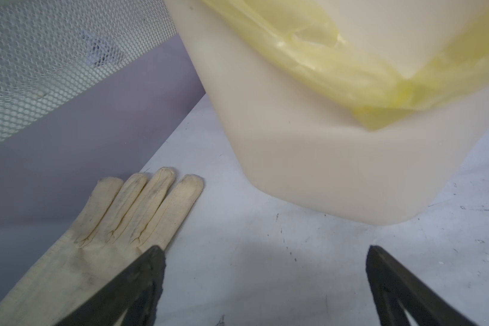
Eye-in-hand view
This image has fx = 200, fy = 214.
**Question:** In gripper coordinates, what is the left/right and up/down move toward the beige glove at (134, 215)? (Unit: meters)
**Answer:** left 0.139, down 0.072

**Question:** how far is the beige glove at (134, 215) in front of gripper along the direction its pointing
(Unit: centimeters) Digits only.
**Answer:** 10.1

